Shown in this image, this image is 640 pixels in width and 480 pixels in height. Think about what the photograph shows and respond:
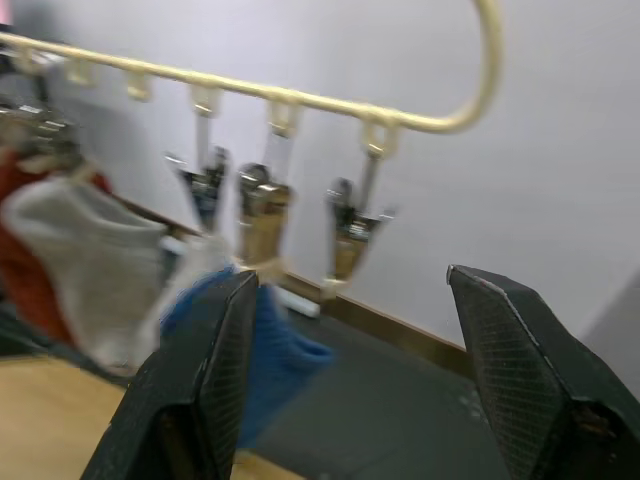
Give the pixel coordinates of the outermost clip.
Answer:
[350,231]

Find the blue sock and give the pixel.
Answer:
(272, 346)

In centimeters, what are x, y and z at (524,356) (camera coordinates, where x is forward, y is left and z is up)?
(6.9, -3.6, -2.1)

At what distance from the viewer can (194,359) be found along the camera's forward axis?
6.5cm

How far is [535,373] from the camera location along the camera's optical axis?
0.215 feet

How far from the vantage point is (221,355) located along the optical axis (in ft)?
0.228

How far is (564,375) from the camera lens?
0.201 ft

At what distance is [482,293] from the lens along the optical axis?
87 millimetres

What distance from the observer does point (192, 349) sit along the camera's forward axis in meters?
0.067

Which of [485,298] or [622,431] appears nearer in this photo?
[622,431]

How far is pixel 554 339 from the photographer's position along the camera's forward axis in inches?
2.65

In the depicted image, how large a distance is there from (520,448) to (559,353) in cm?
2.0

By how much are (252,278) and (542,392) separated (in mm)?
68

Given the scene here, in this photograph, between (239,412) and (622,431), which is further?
(239,412)

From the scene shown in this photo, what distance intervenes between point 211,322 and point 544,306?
0.209ft

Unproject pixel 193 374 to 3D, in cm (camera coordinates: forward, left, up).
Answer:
(6.3, 2.1, -2.2)

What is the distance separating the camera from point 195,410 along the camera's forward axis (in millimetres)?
60
